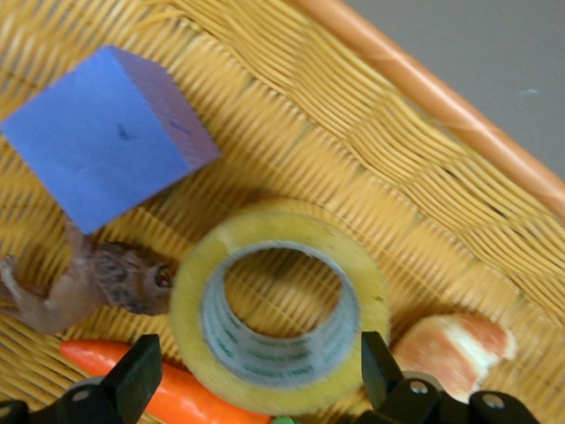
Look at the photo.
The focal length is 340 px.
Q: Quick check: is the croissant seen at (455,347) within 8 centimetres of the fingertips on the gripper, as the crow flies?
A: No
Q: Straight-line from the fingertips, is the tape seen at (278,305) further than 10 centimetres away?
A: No
